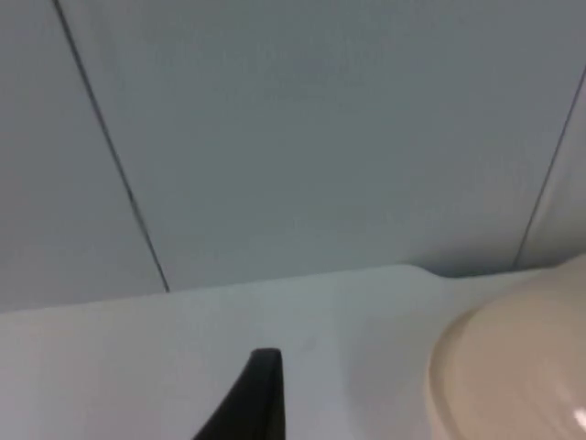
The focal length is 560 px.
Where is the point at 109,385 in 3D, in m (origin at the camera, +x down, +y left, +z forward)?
(0.151, 0.182, 0.549)

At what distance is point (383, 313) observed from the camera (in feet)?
1.931

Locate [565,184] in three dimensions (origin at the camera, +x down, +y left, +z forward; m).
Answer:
(-0.045, -0.267, 0.563)

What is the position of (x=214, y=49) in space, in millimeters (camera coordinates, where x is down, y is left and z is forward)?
(-132, 60, 413)

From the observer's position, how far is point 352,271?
2.058 feet

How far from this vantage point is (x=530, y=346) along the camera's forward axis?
31.7 centimetres

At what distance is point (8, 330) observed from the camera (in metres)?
0.600

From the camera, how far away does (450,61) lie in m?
0.444

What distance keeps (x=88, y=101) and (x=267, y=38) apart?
146 millimetres

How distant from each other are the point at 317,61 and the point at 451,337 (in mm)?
226

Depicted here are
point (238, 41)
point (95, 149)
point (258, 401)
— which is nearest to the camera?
point (258, 401)

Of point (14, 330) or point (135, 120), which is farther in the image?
point (14, 330)

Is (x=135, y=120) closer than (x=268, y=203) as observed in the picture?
Yes

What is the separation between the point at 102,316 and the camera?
1.986 feet

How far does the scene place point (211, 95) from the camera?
0.442 meters

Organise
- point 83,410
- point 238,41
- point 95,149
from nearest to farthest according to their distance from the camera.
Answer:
point 238,41
point 95,149
point 83,410

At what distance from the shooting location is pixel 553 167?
0.545 meters

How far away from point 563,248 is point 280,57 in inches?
16.08

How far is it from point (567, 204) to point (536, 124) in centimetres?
12.7

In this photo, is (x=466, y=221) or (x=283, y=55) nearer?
(x=283, y=55)

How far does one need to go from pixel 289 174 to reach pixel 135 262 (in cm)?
19.2

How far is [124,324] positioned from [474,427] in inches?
14.95

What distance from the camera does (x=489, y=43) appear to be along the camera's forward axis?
43.6 centimetres
